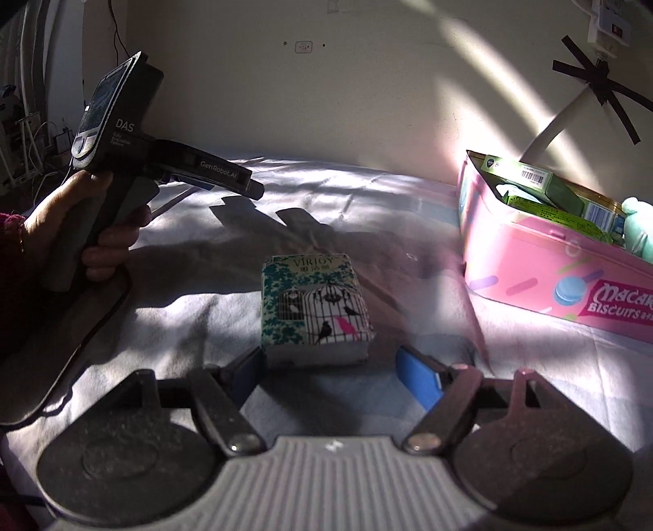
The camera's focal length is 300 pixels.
Along the camera's viewing axis, the pink biscuit tin at (543, 265) is 7 inches out.
Taking depth into account, the sunlit white bedsheet at (196, 310) and the pink biscuit tin at (543, 265) are 9 inches apart.
The depth at the teal tissue pack at (316, 310) is 6 inches.
The sunlit white bedsheet at (196, 310) appears at a camera distance of 7 inches.
Given the surface at (451, 66) and the surface at (155, 132), the farther one from the lens is the surface at (155, 132).
In the depth comparison of the surface at (240, 260) and the surface at (276, 40), the closer one is the surface at (240, 260).
